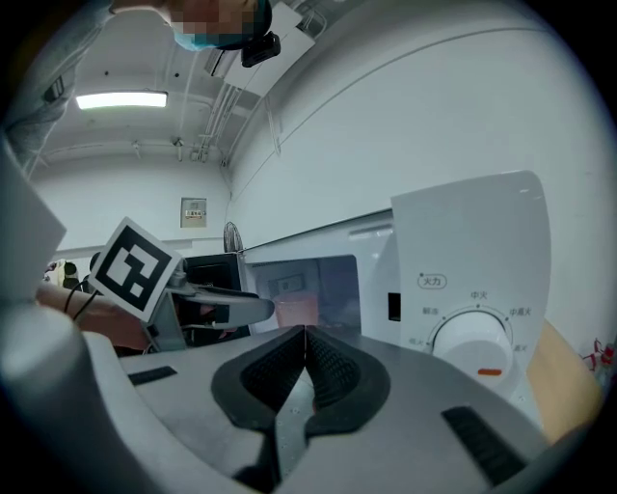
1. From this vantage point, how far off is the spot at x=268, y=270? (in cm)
About 37.4 cm
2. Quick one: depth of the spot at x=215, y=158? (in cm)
About 214.4 cm
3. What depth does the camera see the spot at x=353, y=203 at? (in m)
About 0.801 m
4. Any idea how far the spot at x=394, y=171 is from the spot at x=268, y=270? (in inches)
About 29.2 in
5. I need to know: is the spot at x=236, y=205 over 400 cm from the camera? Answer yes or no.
No
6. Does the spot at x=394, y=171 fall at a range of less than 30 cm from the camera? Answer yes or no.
No
